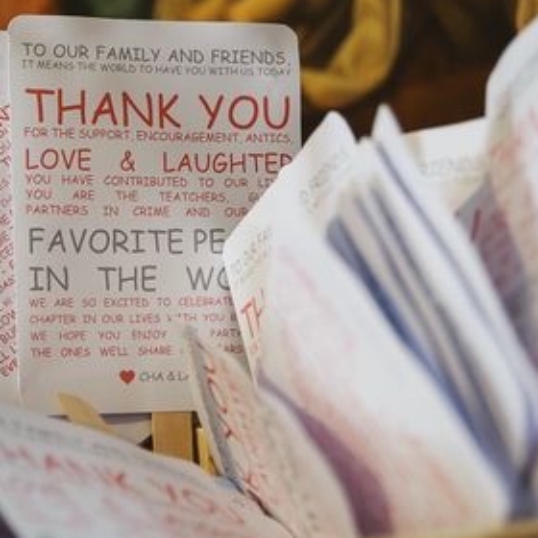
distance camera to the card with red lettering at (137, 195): 82 centimeters.
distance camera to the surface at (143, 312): 83 centimeters.
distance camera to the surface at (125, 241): 82 centimeters.
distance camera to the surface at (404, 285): 64 centimeters.
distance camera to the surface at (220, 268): 83 centimeters.
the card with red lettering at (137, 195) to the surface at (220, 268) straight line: 5 centimeters.
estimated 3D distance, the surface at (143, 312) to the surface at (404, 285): 20 centimeters.
